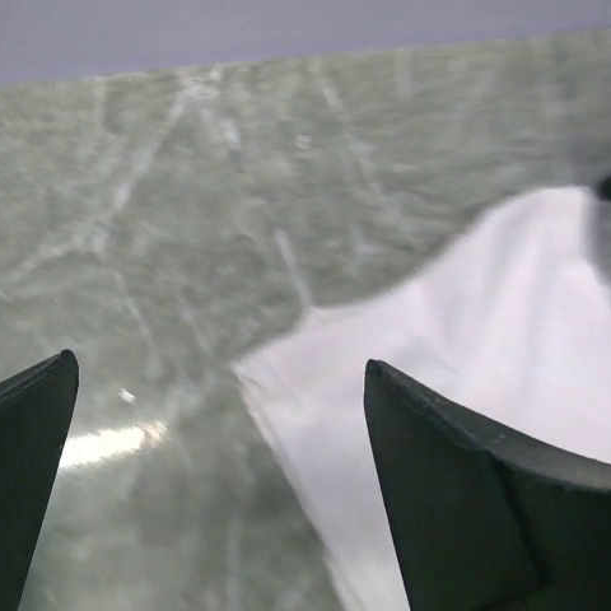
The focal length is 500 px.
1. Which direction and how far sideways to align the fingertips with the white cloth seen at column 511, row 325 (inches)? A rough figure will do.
right by 8 in
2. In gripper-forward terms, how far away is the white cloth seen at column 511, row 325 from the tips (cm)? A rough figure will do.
15 cm
